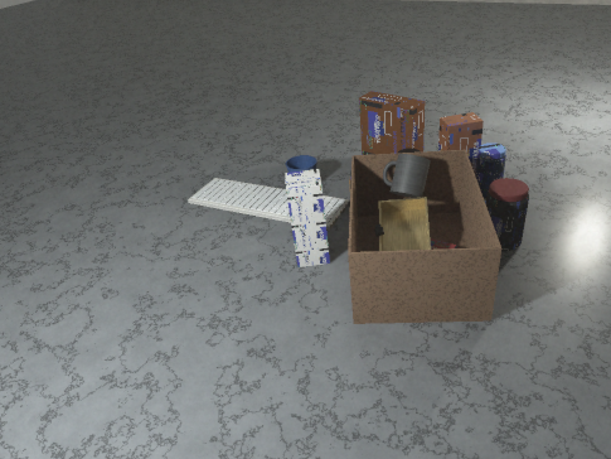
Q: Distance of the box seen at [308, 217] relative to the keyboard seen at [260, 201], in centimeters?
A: 33.0 cm
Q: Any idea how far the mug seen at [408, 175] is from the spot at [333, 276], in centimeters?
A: 27.4 cm
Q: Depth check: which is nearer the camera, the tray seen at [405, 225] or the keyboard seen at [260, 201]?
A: the tray
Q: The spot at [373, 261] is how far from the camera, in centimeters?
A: 88.0 cm
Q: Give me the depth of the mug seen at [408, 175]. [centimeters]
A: 109.9 cm
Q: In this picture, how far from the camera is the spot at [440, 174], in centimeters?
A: 118.8 cm
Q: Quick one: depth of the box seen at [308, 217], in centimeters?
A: 106.4 cm
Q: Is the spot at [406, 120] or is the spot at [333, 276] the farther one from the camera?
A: the spot at [406, 120]
